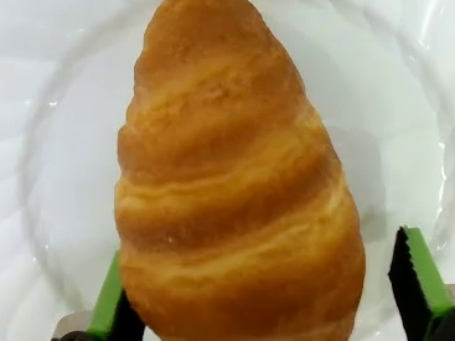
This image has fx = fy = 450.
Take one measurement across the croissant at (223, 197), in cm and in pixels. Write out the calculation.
Physical size: about 6.0 cm
Edges: (114, 209), (344, 184)
Size in the image = sqrt((344 - 114)^2 + (209 - 184)^2) = 231 px
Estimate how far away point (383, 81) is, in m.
0.125
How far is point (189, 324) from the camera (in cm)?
10.3
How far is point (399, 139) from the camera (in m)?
0.132
